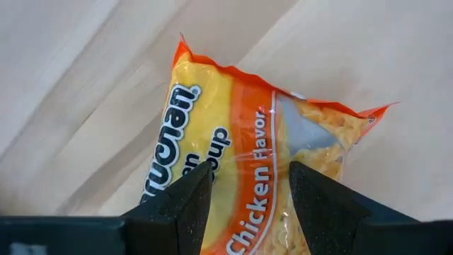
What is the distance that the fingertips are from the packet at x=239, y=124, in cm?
2.2 cm

